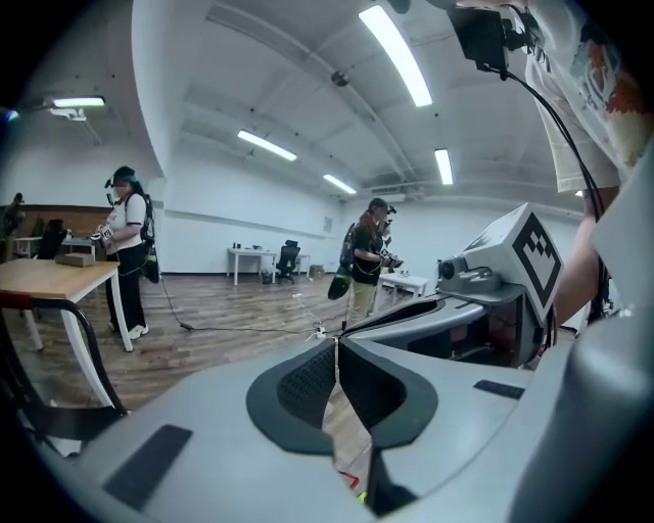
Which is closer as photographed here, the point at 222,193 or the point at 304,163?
the point at 222,193

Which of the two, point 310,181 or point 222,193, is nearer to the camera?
point 222,193

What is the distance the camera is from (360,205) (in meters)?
5.572

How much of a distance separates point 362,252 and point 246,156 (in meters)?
3.750

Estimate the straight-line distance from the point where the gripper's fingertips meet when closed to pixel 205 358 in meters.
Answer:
1.588

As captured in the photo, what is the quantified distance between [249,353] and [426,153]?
4.762 m

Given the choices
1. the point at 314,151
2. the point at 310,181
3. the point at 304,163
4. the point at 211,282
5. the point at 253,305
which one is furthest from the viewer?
the point at 310,181

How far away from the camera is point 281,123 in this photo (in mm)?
2448

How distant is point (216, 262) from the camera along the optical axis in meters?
3.357

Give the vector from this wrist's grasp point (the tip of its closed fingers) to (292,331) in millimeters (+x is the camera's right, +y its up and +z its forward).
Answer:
(-508, -797, 1650)

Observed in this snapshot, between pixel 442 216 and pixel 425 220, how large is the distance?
20.00 inches

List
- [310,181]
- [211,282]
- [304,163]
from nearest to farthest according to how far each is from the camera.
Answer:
[211,282] < [304,163] < [310,181]

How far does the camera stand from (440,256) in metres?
3.762

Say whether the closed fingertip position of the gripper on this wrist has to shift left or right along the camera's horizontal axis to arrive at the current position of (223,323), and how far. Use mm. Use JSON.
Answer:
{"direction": "left", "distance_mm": 1340}

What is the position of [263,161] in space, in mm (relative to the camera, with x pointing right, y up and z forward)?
(-1918, 2720, 3564)

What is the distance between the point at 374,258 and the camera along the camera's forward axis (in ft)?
4.648

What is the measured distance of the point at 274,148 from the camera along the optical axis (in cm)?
250.0

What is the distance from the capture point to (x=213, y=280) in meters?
2.979

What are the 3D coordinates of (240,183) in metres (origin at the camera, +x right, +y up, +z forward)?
(-2.390, 2.019, 3.375)

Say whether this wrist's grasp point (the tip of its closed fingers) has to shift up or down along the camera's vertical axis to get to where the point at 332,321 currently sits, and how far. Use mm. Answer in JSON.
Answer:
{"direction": "down", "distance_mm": 838}

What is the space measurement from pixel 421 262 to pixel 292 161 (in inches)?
181.95

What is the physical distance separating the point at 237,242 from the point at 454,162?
5850mm

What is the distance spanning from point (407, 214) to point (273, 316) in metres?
4.501

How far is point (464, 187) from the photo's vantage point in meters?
3.140

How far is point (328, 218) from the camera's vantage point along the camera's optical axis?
573.2 centimetres

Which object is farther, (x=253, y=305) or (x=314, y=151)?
(x=314, y=151)

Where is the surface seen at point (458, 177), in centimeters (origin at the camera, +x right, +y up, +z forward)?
(341.0, 232.8, 325.3)
